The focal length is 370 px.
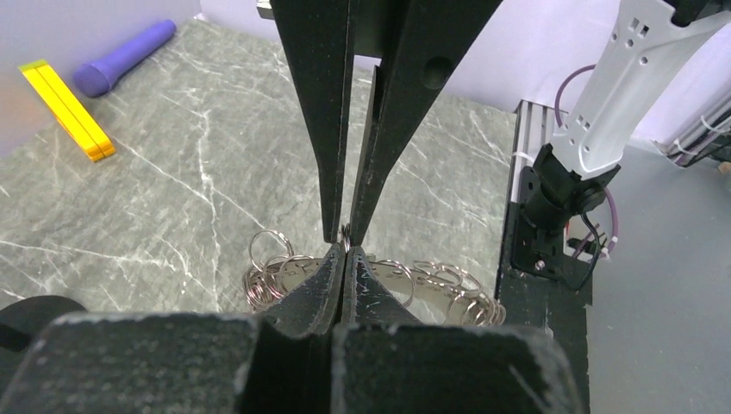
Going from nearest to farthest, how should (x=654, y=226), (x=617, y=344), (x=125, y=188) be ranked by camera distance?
1. (x=617, y=344)
2. (x=125, y=188)
3. (x=654, y=226)

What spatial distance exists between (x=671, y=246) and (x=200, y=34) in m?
0.919

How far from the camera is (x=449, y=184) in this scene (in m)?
0.586

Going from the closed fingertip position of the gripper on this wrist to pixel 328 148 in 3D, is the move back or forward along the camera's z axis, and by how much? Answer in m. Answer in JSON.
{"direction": "back", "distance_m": 0.031}

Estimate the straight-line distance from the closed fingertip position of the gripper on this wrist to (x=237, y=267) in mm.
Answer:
355

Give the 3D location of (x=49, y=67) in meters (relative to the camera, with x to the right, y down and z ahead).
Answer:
(-0.428, -0.192, 0.500)

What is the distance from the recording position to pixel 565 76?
0.678 m

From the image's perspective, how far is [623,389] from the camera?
0.427 meters

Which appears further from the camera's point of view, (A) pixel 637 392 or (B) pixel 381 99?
(A) pixel 637 392

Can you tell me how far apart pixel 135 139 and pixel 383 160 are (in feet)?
1.907

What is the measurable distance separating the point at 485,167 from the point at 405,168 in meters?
0.138

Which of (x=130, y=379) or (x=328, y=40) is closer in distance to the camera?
(x=130, y=379)

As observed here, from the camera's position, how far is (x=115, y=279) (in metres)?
0.438

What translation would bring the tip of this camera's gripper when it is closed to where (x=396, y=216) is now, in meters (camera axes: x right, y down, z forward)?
(0.052, -0.008, 0.388)

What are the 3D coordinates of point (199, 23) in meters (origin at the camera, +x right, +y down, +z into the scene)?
(-0.345, -0.388, 0.771)

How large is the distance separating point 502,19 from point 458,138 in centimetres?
21.5

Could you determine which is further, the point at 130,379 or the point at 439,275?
the point at 439,275

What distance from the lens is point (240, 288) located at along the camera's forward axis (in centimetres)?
44.9

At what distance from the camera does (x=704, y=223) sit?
0.595m

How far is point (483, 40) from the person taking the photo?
2.193 feet

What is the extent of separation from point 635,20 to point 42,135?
75.2cm

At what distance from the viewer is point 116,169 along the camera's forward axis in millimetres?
531

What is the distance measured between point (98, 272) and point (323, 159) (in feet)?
1.480

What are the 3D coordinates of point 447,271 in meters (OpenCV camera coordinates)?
(0.110, 0.082, 0.491)

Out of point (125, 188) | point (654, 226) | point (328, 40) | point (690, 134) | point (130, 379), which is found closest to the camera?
point (130, 379)

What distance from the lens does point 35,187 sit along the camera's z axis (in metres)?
0.499

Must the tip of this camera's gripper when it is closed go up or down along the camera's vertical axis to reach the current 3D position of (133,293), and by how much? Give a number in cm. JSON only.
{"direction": "down", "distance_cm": 8.1}
